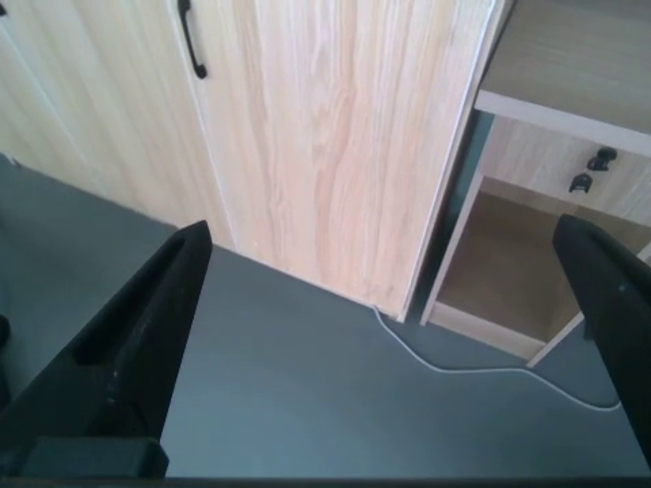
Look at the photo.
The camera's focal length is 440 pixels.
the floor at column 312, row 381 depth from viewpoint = 103.2 cm
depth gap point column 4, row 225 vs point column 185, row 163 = 39.8 cm
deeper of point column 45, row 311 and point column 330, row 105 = Point column 45, row 311
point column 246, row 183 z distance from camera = 88.8 cm
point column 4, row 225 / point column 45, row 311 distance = 35.8 cm
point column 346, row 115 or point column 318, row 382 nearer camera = Point column 346, row 115
